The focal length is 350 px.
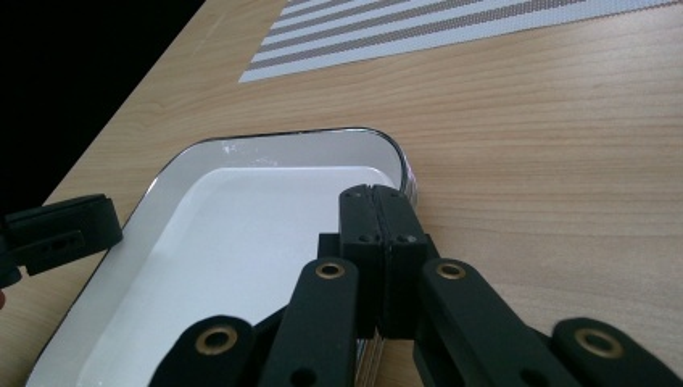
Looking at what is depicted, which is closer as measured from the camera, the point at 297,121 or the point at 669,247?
the point at 669,247

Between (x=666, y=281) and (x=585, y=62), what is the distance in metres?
0.10

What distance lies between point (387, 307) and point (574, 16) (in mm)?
183

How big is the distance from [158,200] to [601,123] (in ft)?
0.71

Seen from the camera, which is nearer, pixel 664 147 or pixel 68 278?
pixel 664 147

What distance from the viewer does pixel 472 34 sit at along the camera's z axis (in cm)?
19.9

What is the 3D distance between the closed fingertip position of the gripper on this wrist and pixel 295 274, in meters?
0.05

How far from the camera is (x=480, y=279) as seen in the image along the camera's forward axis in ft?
0.22

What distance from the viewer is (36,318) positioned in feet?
0.76

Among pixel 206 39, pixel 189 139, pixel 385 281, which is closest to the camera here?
pixel 385 281

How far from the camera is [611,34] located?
0.16 m

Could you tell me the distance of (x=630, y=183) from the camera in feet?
0.40

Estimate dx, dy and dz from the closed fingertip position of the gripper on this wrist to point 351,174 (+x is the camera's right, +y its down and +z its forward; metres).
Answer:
(-0.003, -0.015, 0.060)

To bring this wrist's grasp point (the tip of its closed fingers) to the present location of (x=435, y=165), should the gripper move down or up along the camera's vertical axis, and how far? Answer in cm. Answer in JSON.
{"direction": "up", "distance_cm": 1.9}

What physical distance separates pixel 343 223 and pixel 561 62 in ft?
0.48

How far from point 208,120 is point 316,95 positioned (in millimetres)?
100

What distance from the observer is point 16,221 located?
0.15m

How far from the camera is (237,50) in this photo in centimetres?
33.1

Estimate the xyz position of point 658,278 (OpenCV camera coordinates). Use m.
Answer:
(0.095, 0.025, 0.104)

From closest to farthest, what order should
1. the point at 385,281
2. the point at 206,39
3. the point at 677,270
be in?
the point at 385,281 → the point at 677,270 → the point at 206,39

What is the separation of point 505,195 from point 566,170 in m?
0.02

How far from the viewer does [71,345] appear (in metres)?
0.16

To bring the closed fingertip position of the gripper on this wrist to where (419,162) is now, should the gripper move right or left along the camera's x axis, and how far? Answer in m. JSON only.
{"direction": "right", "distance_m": 0.028}

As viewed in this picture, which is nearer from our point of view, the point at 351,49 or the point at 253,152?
the point at 253,152

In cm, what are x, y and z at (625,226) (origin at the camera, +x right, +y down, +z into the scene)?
(9.4, 1.1, 11.5)

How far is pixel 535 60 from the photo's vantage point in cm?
17.0

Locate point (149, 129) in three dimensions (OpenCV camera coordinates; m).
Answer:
(-0.174, -0.057, 0.316)
